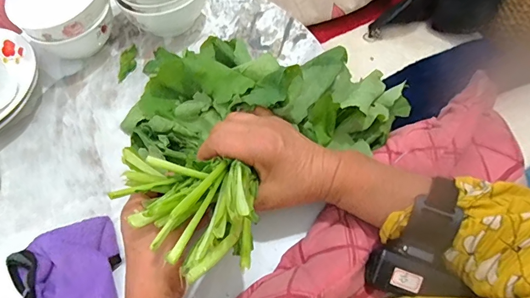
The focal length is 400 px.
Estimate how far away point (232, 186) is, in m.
0.339
